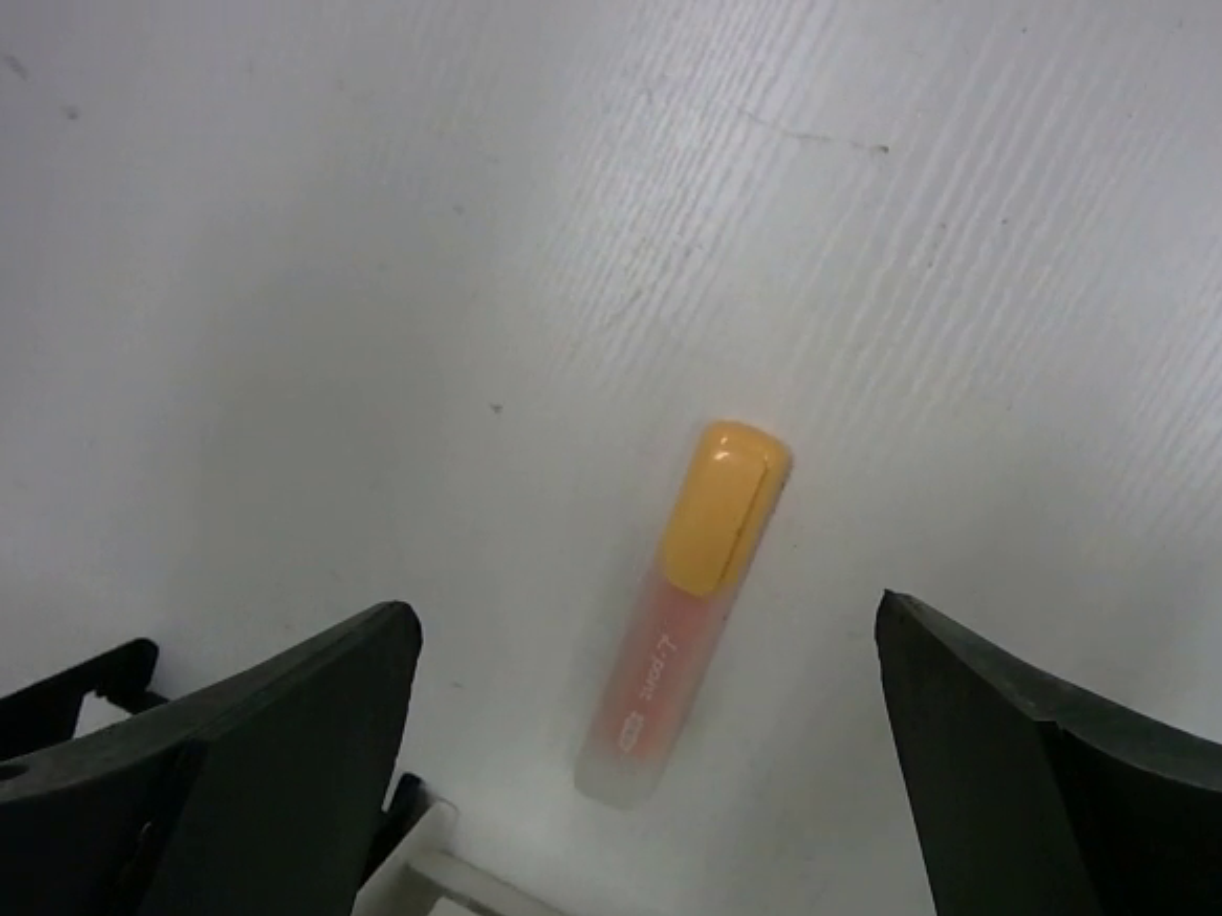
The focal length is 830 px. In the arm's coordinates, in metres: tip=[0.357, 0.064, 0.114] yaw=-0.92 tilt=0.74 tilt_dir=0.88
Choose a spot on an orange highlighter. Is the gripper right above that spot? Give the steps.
Orange highlighter: at (738, 470)
Going straight down, the gripper lands at: (710, 540)
Gap right in the image ≈ 0.008 m
Gap up in the image ≈ 0.018 m
Image right, in the arm's axes = (cos(yaw), sin(yaw)) = (cos(-0.92), sin(-0.92)) = (0.606, -0.796)
Image up, in the arm's axes = (-sin(yaw), cos(yaw)) = (0.796, 0.606)
Move = gap right × image right + gap up × image up = 0.008 × (0.606, -0.796) + 0.018 × (0.796, 0.606) = (0.019, 0.005) m
Target = tip + move = (0.357, 0.064) + (0.019, 0.005) = (0.376, 0.069) m
Length of the move = √(0.019² + 0.005²) = 0.01965 m
Lined up (within 0.02 m)? 0.01965 < 0.02, so yes
